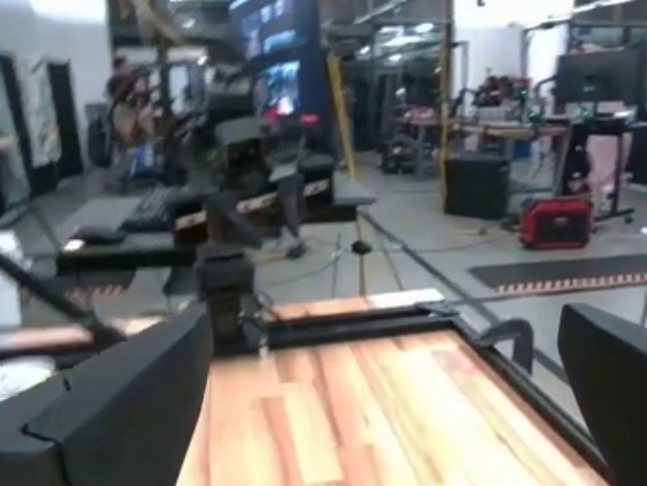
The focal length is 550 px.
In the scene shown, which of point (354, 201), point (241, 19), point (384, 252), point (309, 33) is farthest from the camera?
point (384, 252)

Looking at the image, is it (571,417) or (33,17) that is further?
(33,17)

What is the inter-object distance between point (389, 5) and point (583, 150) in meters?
2.395

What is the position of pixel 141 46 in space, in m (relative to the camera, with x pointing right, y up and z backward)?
(-1.756, 1.902, -5.326)

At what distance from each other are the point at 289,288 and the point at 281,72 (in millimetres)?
1941

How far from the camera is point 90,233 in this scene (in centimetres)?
123.3

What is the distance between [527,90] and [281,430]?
5228 mm

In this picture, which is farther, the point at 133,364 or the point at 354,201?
the point at 354,201

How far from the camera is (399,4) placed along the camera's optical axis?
5.372 metres

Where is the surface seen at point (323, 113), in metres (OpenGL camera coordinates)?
(0.001, 0.286, -1.205)

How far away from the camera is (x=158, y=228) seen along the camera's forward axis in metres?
1.297

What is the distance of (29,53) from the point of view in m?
5.004

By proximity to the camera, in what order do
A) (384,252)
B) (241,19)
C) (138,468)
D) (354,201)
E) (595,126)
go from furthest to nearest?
(595,126) > (384,252) > (241,19) > (354,201) > (138,468)

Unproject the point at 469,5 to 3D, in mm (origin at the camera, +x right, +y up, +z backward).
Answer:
(1429, 2314, -5262)

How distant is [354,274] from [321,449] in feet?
9.040

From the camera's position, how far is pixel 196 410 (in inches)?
3.94

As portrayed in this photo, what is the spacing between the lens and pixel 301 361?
0.814 m

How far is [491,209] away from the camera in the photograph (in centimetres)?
481.3

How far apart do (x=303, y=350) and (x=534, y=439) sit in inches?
14.04

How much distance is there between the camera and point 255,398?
717 millimetres

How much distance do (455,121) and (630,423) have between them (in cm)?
559.6

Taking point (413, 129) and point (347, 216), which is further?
point (413, 129)

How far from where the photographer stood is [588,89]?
14.433 ft
